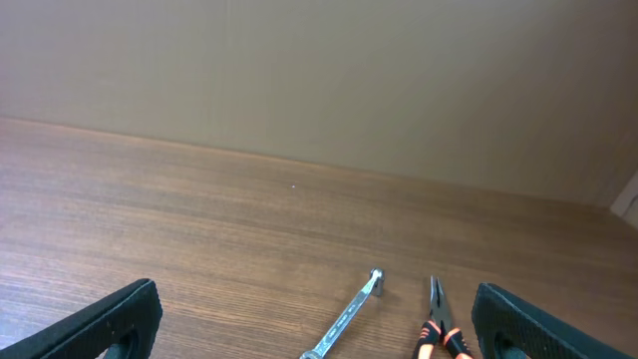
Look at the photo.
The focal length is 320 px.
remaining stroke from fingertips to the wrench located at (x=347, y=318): 15.0 cm
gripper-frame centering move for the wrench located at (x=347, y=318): right by 2.9 cm, then down by 17.5 cm
